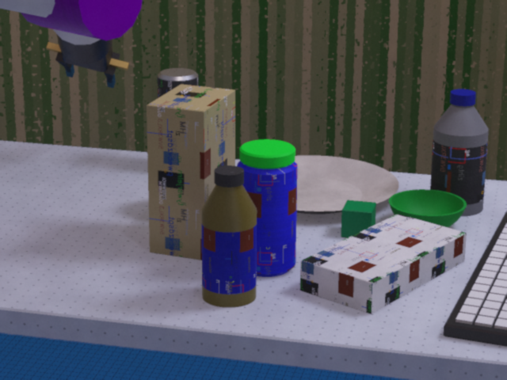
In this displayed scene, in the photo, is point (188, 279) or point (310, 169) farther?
point (310, 169)

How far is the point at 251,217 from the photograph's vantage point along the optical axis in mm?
1328

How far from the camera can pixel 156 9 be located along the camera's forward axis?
383.0 cm

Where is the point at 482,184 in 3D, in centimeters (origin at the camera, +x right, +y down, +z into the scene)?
(27.8, -0.6, 160.3)

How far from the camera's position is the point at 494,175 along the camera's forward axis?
4221mm

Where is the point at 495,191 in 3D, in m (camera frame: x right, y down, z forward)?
(0.309, 0.002, 1.688)

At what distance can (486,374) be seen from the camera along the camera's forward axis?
124.6cm

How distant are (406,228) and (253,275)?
21.0 cm

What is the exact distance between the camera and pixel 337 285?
1.355 meters

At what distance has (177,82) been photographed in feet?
5.547

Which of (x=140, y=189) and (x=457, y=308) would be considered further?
(x=140, y=189)

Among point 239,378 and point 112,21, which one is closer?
point 112,21

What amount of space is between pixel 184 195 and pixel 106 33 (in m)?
0.209

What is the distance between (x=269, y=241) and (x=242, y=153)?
99 millimetres

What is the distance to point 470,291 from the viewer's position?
1.349m

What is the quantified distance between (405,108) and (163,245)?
8.819ft

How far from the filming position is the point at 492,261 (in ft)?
4.674
